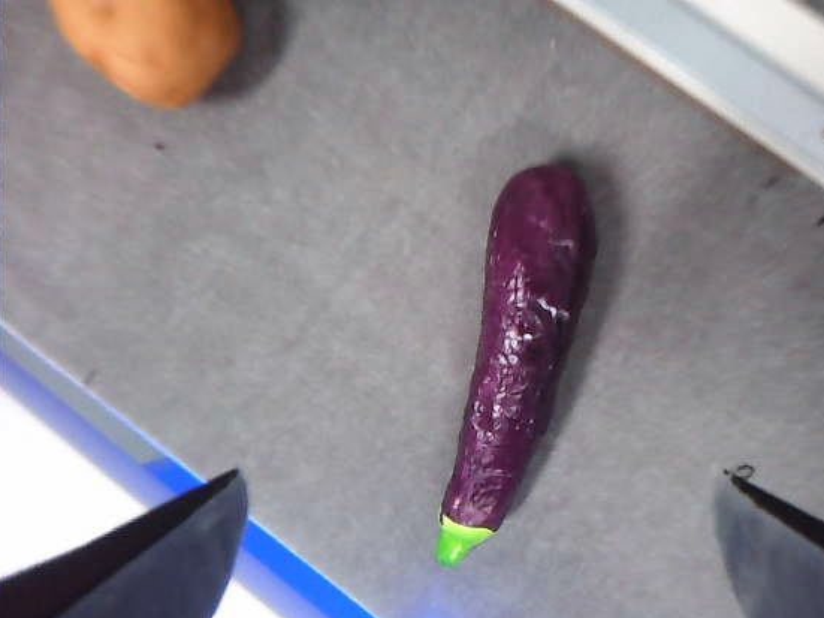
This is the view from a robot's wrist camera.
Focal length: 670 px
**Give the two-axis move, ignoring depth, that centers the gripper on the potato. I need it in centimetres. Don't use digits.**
Left twelve centimetres, up nine centimetres.

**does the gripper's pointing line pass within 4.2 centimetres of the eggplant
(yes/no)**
Yes.

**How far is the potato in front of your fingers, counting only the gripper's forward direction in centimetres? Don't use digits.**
Fifteen centimetres.

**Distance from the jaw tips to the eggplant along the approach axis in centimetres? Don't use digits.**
Thirteen centimetres.

